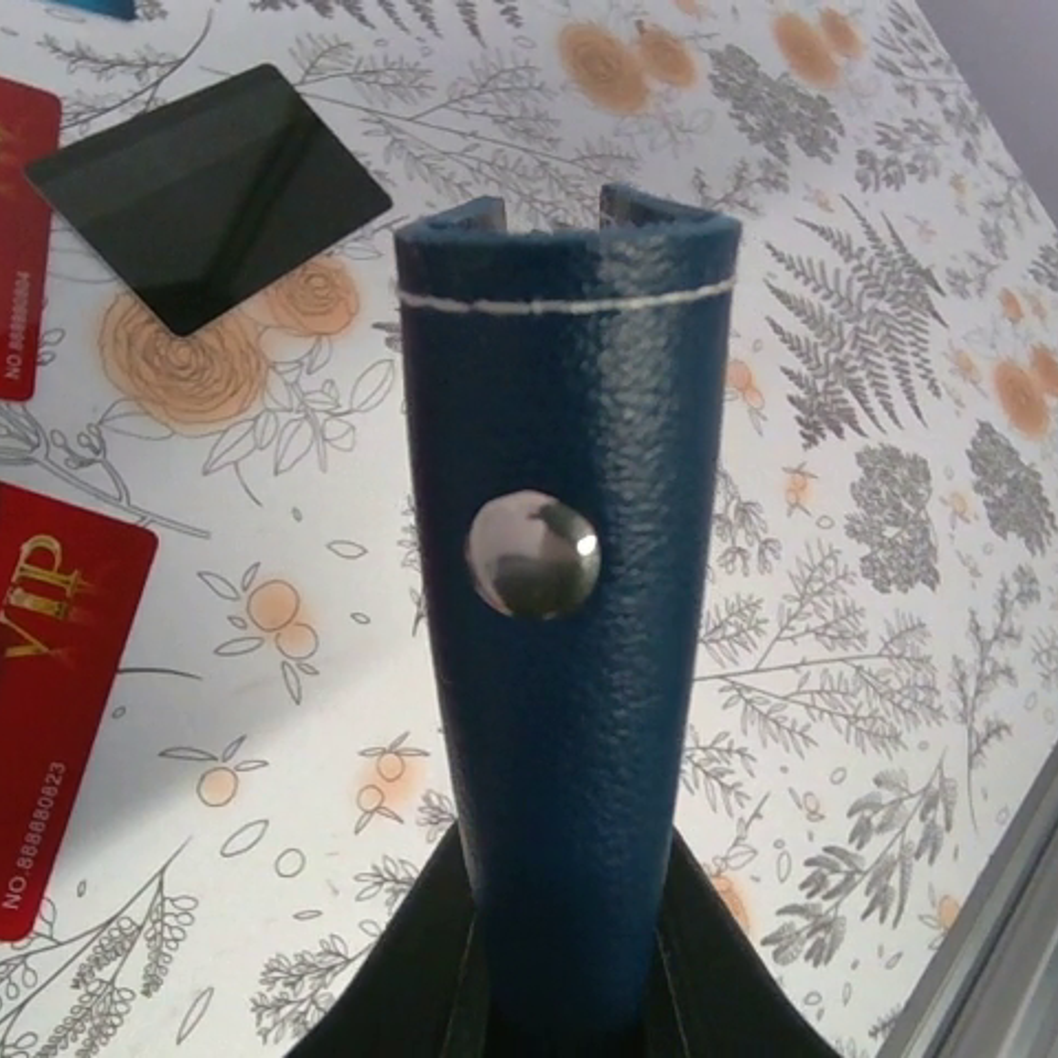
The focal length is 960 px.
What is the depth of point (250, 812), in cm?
20.5
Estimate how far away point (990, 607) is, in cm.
38.3
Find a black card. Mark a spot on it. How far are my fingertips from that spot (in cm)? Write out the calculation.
Where the fingertips would meet: pixel (567, 871), depth ≈ 9.5 cm
Black card: pixel (217, 188), depth ≈ 25.1 cm
Ahead = object depth − fingertip depth = 25.1 − 9.5 = 15.6 cm
Right of the fingertips ≈ -8.9 cm
Down from the fingertips ≈ -12.3 cm
Distance = √(ahead² + right² + down²) = √(15.6² + (-8.9)² + (-12.3)²) = 21.8 cm
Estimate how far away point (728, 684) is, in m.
0.29
